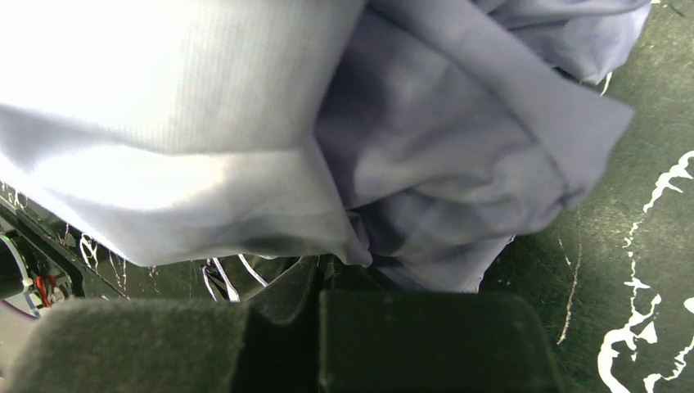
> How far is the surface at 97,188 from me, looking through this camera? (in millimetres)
roughly 88 mm
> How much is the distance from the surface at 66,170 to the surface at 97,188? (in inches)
roughly 0.3 in
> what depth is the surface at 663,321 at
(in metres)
roughly 0.102 m
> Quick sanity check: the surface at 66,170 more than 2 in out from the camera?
yes
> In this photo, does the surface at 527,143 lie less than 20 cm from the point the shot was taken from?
yes
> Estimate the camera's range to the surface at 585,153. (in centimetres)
roughly 9.5 cm
